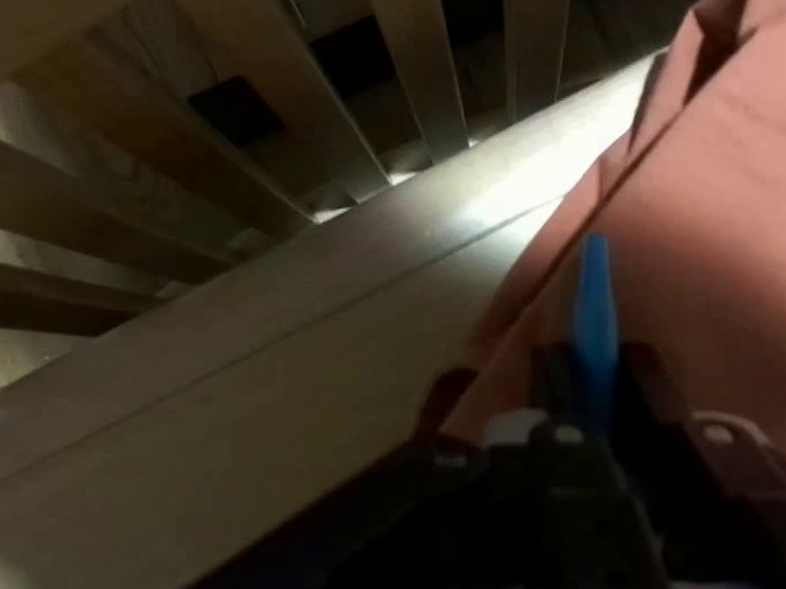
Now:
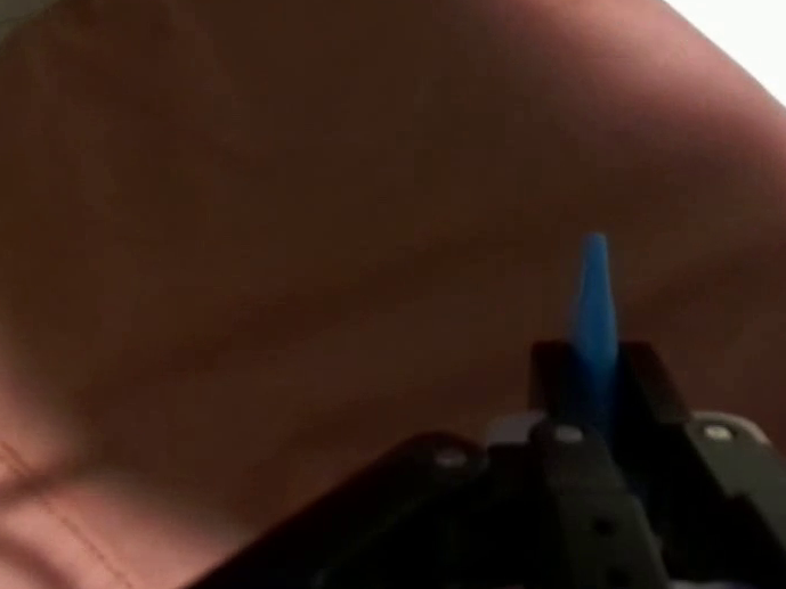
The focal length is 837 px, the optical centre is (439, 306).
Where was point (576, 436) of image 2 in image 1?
on the gripper
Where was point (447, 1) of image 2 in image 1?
[773, 303]
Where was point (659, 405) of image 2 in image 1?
on the gripper
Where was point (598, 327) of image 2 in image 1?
on the gripper
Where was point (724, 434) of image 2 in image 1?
on the gripper
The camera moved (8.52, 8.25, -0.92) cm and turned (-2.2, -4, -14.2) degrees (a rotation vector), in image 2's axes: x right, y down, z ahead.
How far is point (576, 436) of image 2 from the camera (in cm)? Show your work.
Match in image 1: it moves with the camera, so can't triangulate
Depth ≈ 12.7 cm
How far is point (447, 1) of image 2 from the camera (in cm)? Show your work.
Match in image 1: (773, 303)
Lens distortion: small
With the camera's turn undone = (773, 303) rotated by (2.2, 4, 14.2) degrees = (836, 362)
Disparity in x = 836 - 447 = 389 px
Pixels from centre = 836 - 439 = 397 px
Depth = (focal length · move right - pixels from centre · move ahead) / disparity = (837 · 8.52 - 397 · (-0.92)) / 389 = (7131.24 - (-365.24)) / 389 = 7496.48 / 389 = 19.3 cm
